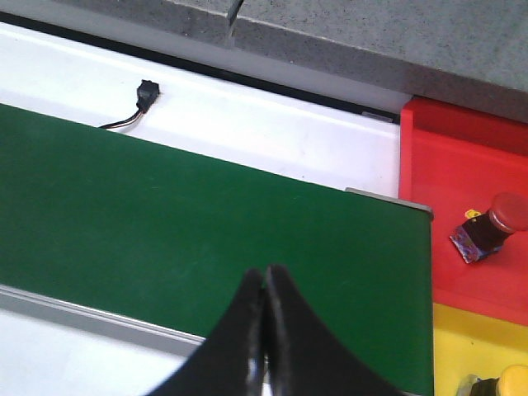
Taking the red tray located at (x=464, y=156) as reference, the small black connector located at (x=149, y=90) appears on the left side in the photo.
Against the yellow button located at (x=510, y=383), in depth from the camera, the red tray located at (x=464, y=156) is farther.
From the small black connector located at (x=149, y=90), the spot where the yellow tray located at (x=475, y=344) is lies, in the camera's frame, 12.5 in right, 9.8 in down and 4.4 in back.
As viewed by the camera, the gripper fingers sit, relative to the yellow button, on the left.
